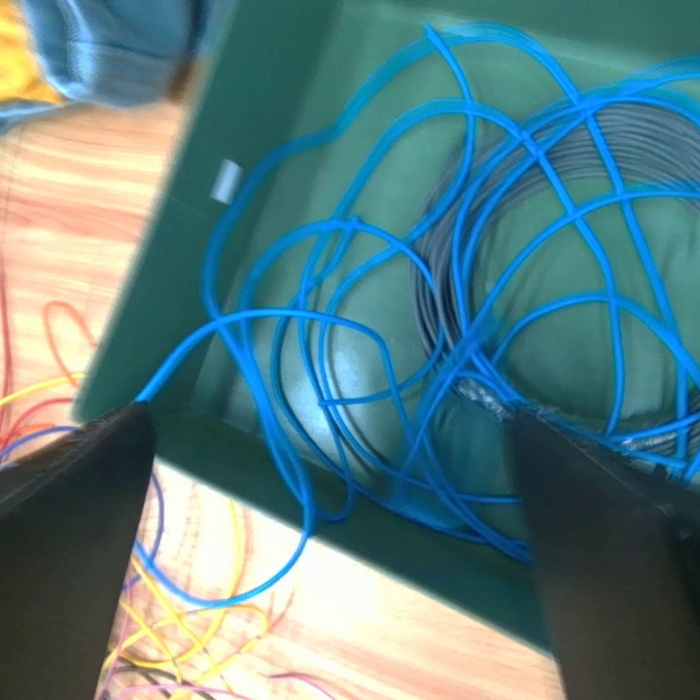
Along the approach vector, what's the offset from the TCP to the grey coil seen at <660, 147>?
Roughly 0.098 m.
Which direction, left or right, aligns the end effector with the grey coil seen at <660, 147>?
Right.
